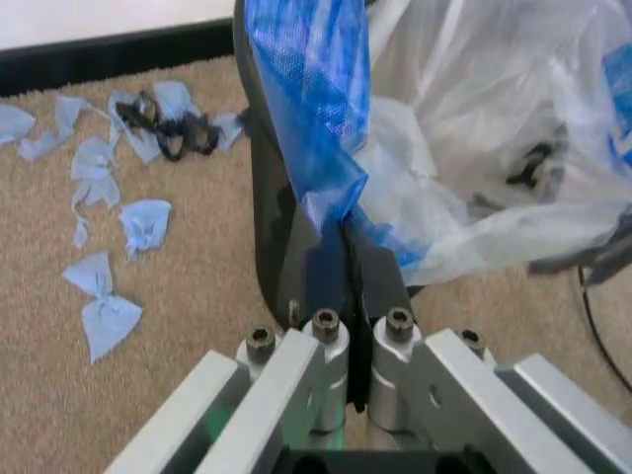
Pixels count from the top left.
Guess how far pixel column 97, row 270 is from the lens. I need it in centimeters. 37.8 centimeters
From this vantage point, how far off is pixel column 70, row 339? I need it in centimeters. 35.1 centimeters
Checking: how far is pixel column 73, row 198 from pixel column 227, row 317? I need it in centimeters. 22.9 centimeters
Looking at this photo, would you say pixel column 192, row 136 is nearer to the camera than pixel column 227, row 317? no
